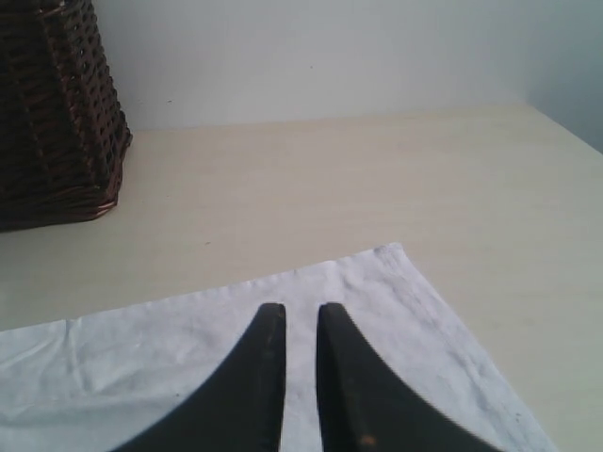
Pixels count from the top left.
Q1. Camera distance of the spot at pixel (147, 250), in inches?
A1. approx. 17.4in

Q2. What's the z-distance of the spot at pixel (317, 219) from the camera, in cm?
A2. approx. 47.5cm

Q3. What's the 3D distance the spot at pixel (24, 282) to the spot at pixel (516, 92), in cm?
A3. approx. 67.5cm

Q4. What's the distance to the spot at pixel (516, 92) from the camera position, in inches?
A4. approx. 27.4in

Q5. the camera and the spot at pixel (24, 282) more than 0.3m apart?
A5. yes

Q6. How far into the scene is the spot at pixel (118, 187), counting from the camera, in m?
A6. approx. 0.533m

